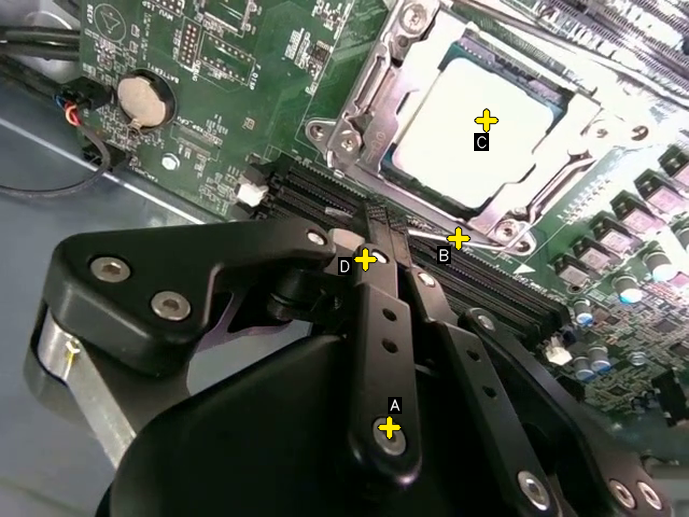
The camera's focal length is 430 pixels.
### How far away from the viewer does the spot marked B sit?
17.7 cm

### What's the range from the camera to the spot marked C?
13.9 cm

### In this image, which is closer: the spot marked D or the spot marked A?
The spot marked A

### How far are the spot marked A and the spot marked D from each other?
5.5 cm

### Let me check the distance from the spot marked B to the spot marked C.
5.4 cm

